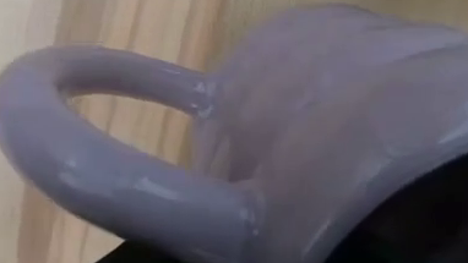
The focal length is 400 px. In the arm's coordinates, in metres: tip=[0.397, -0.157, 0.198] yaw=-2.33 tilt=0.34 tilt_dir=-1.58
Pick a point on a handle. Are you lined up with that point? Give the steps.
Handle: at (169, 207)
Spot straight below the gripper: (154, 118)
Gap right in the image ~ -0.027 m, after correcting for the viewing angle (in raw pixels, the point is right of the landing spot)
Gap up in the image ~ 0.009 m, after correcting for the viewing angle (in raw pixels, the point is below the landing spot)
Image right, in the arm's axes = (cos(yaw), sin(yaw)) = (cos(-2.33), sin(-2.33)) = (-0.688, -0.725)
Image up, in the arm's axes = (-sin(yaw), cos(yaw)) = (0.725, -0.688)
Move = gap right * image right + gap up * image up = -0.027 * (-0.688, -0.725) + 0.009 * (0.725, -0.688) = (0.025, 0.013) m
Target = tip + move = (0.397, -0.157) + (0.025, 0.013) = (0.422, -0.144) m
Distance to move = sqrt(0.025**2 + 0.013**2) = 0.028 m
Lined up (within 0.02 m)? 0.028 >= 0.02, so no
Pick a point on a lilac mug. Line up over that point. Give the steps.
Lilac mug: at (390, 127)
Spot straight below the gripper: (154, 118)
Gap right in the image ~ 0.011 m
Gap up in the image ~ 0.023 m, after correcting for the viewing angle (in raw pixels, the point is below the landing spot)
Image right, in the arm's axes = (cos(yaw), sin(yaw)) = (cos(-2.33), sin(-2.33)) = (-0.688, -0.725)
Image up, in the arm's axes = (-sin(yaw), cos(yaw)) = (0.725, -0.688)
Move = gap right * image right + gap up * image up = 0.011 * (-0.688, -0.725) + 0.023 * (0.725, -0.688) = (0.009, -0.024) m
Target = tip + move = (0.397, -0.157) + (0.009, -0.024) = (0.406, -0.181) m
Distance to move = sqrt(0.009**2 + (-0.024)**2) = 0.026 m
Already lined up (within 0.02 m)? 0.026 >= 0.02, so no
